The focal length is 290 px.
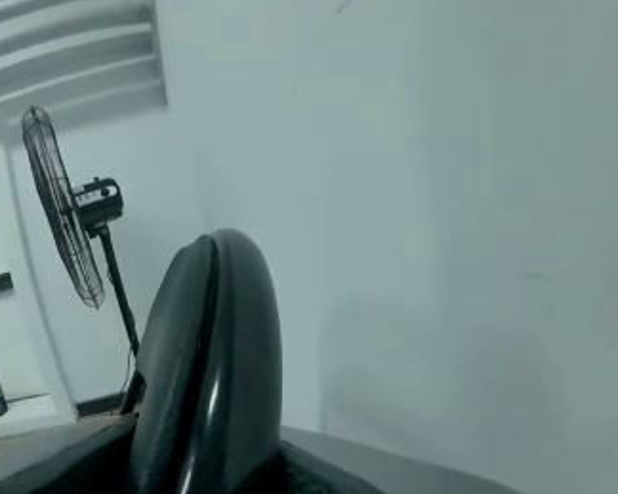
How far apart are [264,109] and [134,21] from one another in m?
1.270

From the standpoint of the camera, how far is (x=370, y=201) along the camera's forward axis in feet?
1.200

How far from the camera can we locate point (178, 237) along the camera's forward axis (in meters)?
1.360

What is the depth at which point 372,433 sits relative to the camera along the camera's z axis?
43.2 centimetres

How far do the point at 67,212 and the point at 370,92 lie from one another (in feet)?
3.225

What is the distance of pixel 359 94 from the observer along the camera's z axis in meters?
0.331

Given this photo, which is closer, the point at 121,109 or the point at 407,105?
the point at 407,105

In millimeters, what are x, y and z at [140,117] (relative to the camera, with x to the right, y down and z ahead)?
(-826, -723, 1297)

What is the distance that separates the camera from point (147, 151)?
131.1 centimetres

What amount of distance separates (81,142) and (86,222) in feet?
2.268

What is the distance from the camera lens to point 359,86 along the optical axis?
1.072 feet

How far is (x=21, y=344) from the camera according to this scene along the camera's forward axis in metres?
1.055

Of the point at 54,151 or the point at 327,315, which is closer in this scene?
the point at 327,315

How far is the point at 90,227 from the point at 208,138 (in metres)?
0.523

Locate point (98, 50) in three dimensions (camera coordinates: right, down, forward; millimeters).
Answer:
(-1002, -1124, 1136)

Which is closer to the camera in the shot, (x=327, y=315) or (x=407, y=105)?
(x=407, y=105)

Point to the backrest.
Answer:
[203, 353]

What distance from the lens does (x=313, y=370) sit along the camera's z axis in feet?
1.927
